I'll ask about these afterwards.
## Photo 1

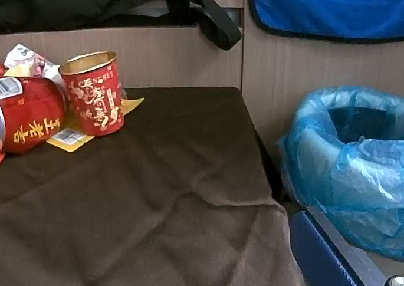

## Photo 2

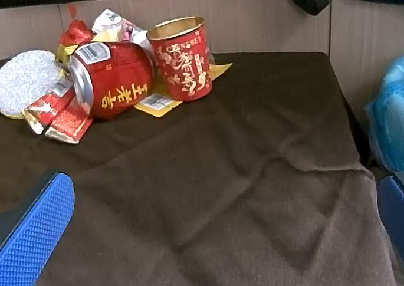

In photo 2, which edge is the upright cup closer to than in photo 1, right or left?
right
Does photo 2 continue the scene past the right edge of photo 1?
no
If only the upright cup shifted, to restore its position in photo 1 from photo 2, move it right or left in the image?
left
